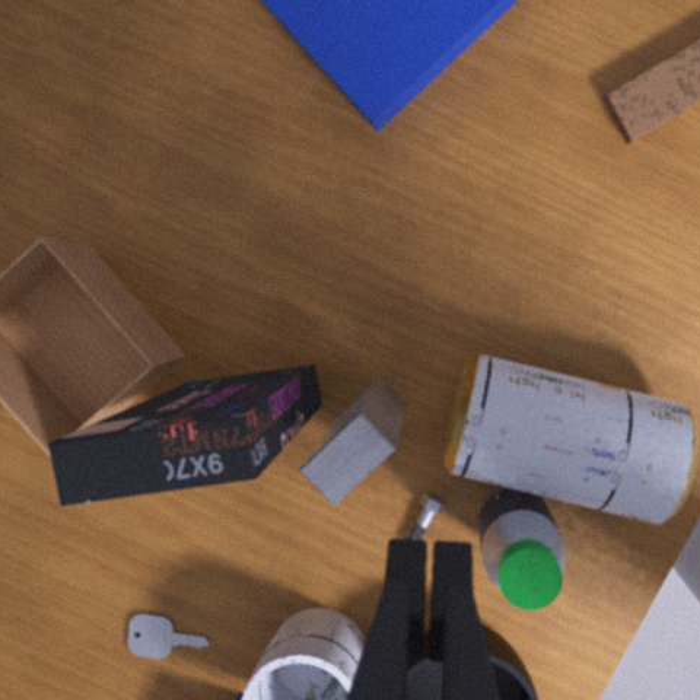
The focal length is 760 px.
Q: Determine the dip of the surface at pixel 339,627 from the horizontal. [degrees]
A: 86
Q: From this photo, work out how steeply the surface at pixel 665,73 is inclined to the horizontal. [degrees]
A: 0
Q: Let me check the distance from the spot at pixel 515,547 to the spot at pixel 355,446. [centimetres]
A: 9.4
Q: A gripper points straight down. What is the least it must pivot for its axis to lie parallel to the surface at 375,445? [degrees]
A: 89
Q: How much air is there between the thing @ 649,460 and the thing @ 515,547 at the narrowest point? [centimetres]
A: 0.4
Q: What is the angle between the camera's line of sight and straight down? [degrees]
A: 9
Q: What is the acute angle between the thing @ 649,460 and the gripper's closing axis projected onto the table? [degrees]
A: 11
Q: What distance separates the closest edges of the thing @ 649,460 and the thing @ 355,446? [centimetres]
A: 2.6
